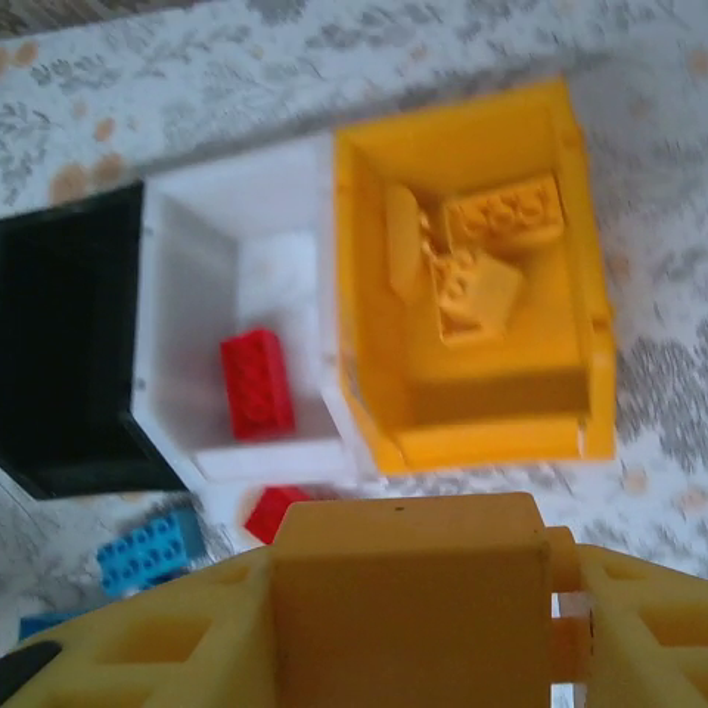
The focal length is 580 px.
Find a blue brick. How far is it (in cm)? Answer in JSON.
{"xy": [152, 547], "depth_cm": 35.3}
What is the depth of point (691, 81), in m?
0.332
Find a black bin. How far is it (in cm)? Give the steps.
Location: (55, 356)
Edges: (43, 211), (81, 494)
Span in pixels = √((81 − 43)² + (494 − 211)²) = 286 px
True span ≈ 18.1 cm
Depth = focal length × true span ÷ span in pixels = 580 × 18.1 ÷ 286 = 36.7 cm
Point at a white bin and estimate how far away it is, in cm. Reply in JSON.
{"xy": [188, 282], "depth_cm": 34.7}
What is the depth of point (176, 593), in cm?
7.5
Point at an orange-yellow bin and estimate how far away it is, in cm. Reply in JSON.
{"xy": [497, 396], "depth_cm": 32.6}
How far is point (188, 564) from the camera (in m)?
0.354
